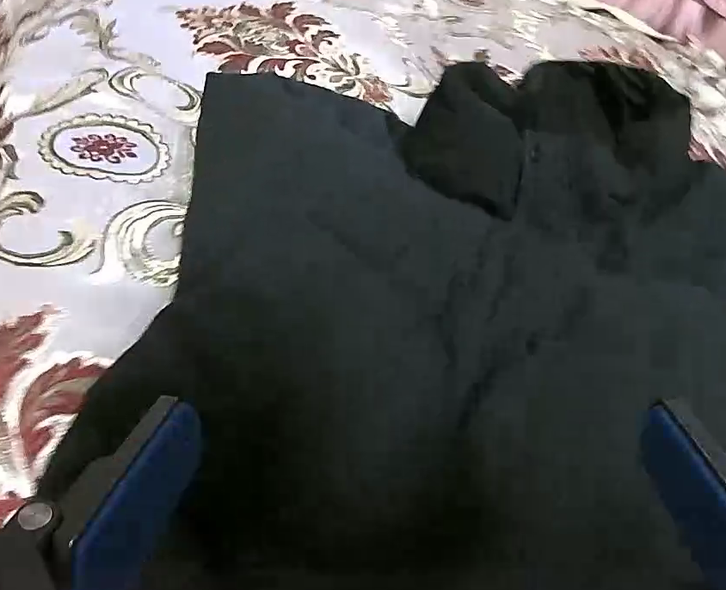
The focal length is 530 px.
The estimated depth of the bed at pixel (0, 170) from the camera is 24.8 centimetres.
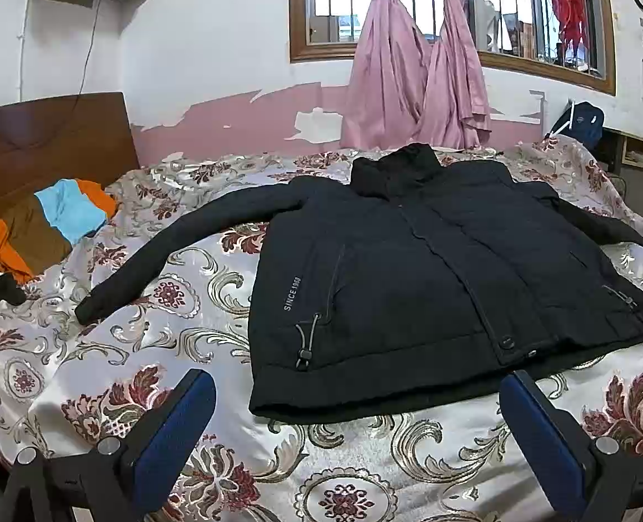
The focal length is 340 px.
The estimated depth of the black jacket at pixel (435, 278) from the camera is 33.1 centimetres.
